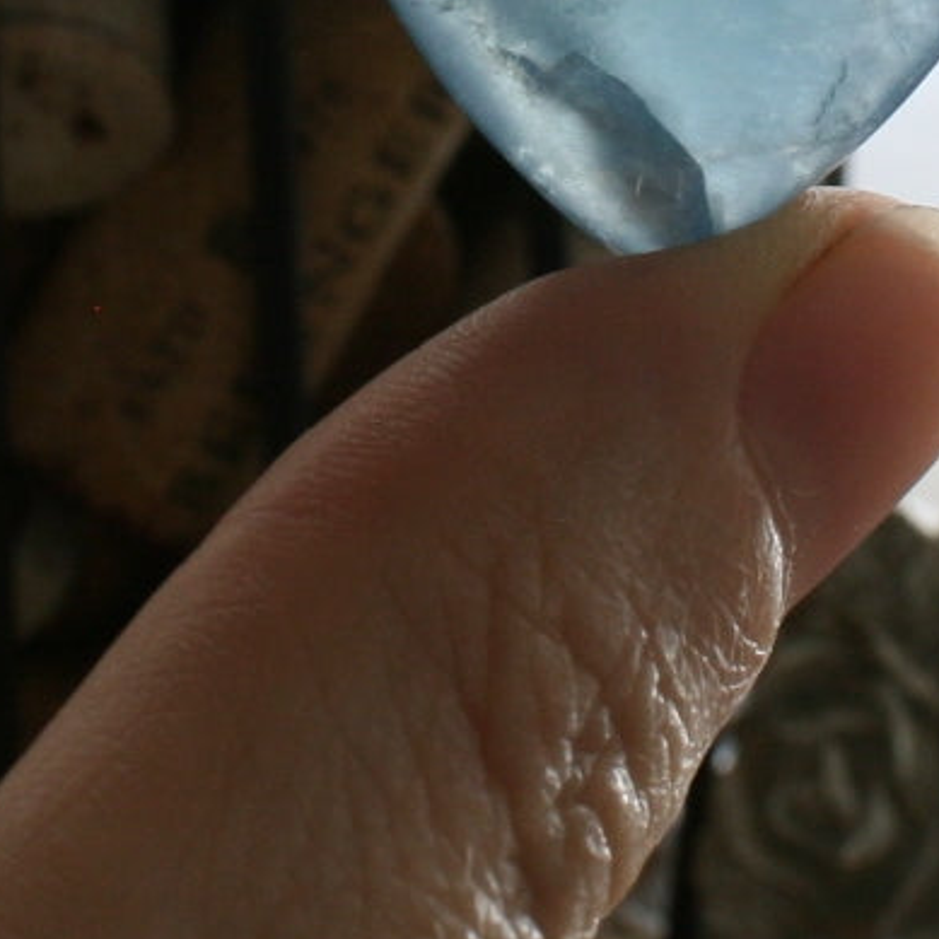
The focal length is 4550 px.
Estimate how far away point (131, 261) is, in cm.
30.1
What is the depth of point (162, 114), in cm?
30.0
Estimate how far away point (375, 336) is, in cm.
31.2
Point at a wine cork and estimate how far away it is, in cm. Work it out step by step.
Position in the image: (187, 261)
Edges: (80, 493), (389, 10)
Apparent size = √((389 - 80)² + (493 - 10)²) = 573 px
Real size ≈ 3.8 cm
Depth = focal length × real size / apparent size = 4550 × 3.8 / 573 = 30.2 cm
